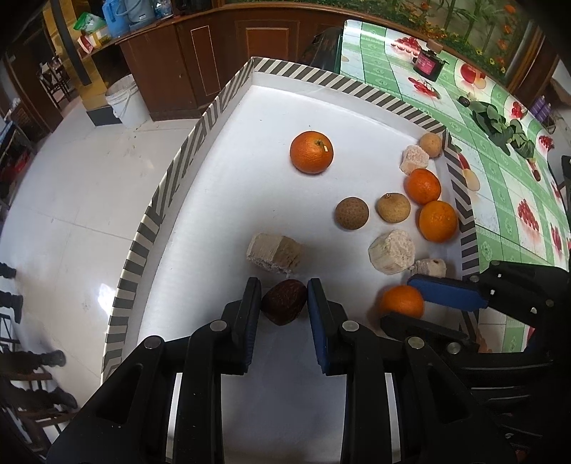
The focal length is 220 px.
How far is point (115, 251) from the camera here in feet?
2.942

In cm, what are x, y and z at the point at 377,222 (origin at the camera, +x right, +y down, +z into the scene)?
(7.1, -0.8, 15.5)

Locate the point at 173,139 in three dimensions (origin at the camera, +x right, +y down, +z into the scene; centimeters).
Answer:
(-69.4, -59.9, 118.1)

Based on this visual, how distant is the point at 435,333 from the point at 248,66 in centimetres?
24.7

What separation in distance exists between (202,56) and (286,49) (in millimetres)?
471

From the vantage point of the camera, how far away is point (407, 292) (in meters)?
0.115

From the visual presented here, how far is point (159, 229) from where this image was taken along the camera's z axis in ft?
0.380

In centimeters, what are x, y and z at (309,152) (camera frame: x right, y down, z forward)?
(1.8, -5.4, 14.0)

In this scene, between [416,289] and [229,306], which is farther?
[416,289]

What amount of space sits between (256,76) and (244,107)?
0.147ft

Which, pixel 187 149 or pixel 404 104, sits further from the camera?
pixel 404 104

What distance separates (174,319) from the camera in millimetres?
115

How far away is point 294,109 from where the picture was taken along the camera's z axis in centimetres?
18.9

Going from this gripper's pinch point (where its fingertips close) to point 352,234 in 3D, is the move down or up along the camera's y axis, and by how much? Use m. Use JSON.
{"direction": "up", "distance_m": 0.034}

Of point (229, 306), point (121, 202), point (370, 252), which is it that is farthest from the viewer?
point (121, 202)

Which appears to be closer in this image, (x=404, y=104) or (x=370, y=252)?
(x=370, y=252)

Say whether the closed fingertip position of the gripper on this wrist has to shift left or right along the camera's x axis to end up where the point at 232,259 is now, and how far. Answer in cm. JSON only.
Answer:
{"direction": "left", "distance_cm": 3.1}

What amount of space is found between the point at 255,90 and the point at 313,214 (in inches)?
5.95

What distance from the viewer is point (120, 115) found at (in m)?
1.103

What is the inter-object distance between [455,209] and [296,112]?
0.175 m

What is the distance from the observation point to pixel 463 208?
145mm

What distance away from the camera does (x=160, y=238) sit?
119 millimetres

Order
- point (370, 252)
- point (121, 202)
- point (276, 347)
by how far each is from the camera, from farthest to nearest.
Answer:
point (121, 202)
point (370, 252)
point (276, 347)

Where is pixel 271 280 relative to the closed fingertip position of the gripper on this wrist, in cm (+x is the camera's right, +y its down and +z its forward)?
(-0.7, -0.6, 0.1)

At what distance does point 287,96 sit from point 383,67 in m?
0.258

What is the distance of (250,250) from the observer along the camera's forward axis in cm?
11.8

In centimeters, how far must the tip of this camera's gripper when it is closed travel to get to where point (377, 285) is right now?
6.5
